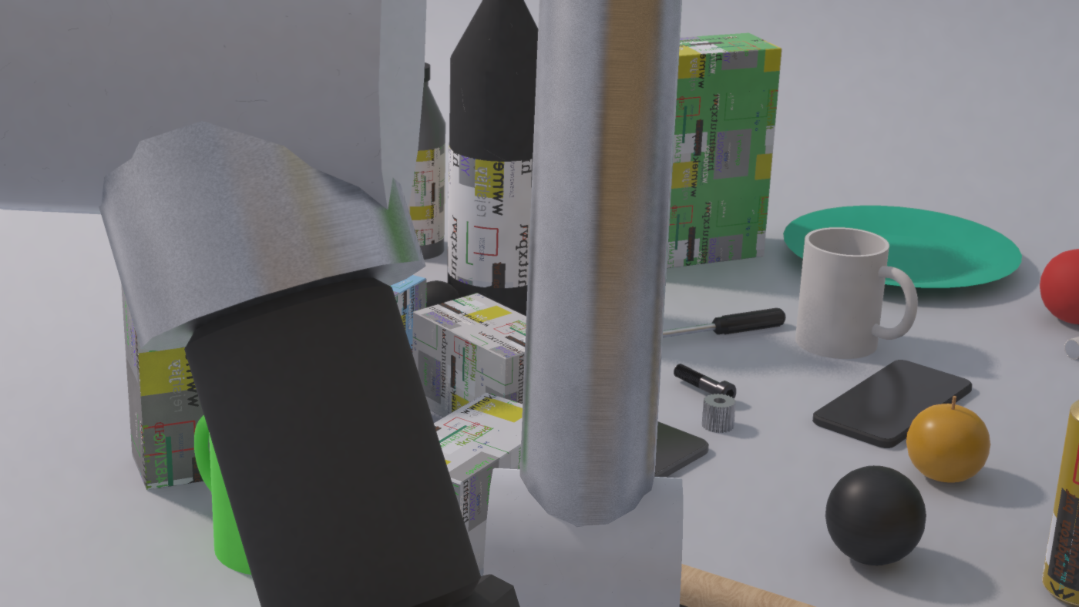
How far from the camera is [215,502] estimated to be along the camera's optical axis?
113.6 centimetres

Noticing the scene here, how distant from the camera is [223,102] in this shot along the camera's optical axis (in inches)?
14.94

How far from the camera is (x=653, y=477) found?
0.893 metres

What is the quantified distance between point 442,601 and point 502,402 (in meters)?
0.821

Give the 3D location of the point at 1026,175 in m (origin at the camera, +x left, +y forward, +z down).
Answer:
(-0.557, 1.988, -0.147)

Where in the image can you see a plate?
(920, 243)

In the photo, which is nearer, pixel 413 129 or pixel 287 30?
pixel 287 30

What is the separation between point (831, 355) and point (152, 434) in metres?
0.589

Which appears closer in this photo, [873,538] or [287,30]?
[287,30]

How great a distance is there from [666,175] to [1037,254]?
994 millimetres

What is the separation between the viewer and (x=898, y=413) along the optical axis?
1.374 metres

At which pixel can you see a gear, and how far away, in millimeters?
(718, 413), 1345 millimeters

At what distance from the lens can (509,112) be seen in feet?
4.749

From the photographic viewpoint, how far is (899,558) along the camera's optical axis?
115.4cm

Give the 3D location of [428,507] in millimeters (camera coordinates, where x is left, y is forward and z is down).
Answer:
(25, 395, 46)

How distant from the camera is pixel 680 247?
167.2 centimetres

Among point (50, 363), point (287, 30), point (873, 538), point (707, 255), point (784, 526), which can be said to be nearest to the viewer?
point (287, 30)

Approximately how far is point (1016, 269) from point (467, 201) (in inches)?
22.63

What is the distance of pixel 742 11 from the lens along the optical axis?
2.726m
